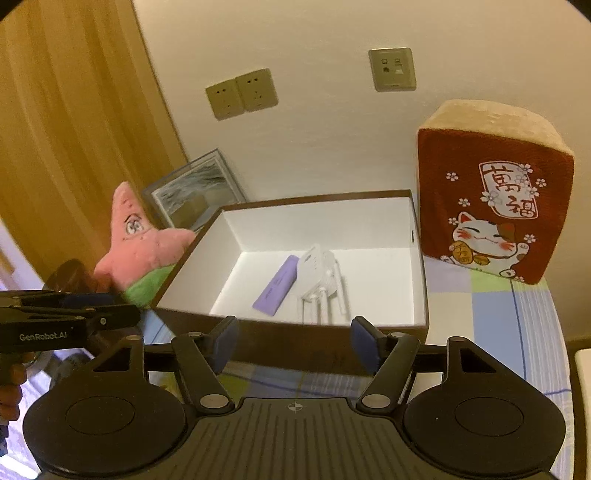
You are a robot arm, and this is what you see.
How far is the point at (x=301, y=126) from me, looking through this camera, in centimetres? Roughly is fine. 57 centimetres.
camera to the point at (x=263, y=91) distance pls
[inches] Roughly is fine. 21 inches.
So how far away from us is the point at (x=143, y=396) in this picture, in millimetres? 53 millimetres.
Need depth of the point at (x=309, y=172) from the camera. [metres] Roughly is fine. 0.64 metres.
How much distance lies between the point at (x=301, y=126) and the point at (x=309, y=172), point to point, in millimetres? 117 millimetres.
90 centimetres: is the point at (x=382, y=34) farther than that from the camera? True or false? False.
